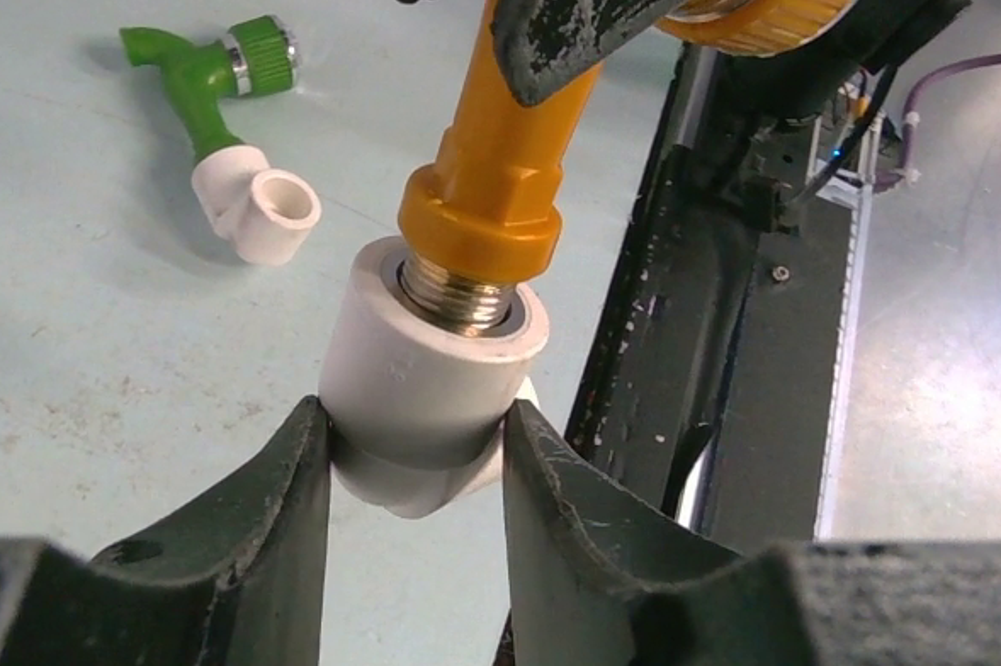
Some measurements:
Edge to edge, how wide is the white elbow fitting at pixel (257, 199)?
4.2cm.
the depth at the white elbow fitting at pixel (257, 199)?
31.4cm.
